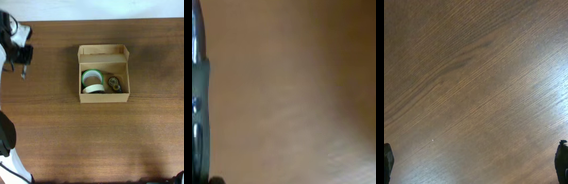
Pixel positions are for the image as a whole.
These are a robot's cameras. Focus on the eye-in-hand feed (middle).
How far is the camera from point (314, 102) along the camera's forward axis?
28.0 cm

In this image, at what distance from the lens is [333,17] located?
0.912 ft

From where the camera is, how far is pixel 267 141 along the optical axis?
0.892 feet

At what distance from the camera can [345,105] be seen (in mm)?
289

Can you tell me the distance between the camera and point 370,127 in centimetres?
29.7

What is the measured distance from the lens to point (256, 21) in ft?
0.851

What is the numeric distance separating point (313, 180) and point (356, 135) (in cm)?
4.8

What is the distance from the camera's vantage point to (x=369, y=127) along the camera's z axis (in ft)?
0.973

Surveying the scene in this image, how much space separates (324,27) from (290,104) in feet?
0.211

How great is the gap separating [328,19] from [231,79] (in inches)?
3.41

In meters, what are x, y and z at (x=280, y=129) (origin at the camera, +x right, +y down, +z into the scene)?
(-0.004, 0.028, 0.274)

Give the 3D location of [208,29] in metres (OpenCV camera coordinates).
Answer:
(-0.055, -0.046, 0.248)

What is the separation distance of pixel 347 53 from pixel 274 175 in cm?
11.0

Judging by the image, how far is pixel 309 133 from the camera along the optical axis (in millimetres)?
282

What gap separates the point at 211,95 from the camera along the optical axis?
0.254 m

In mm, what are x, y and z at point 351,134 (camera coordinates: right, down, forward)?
(49, 33, 292)
